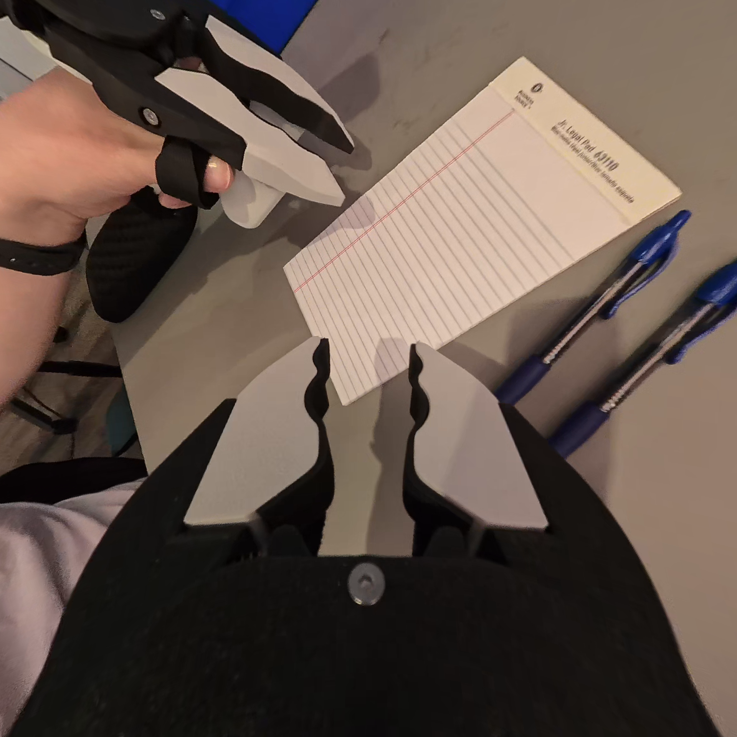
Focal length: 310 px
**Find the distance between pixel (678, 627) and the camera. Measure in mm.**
126 mm

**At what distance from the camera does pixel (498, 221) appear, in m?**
0.181 m

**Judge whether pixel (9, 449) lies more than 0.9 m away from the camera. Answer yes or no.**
yes

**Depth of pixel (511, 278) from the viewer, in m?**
0.173 m

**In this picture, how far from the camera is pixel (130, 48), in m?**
0.129 m

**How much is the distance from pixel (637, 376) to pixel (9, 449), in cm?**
331.6 cm

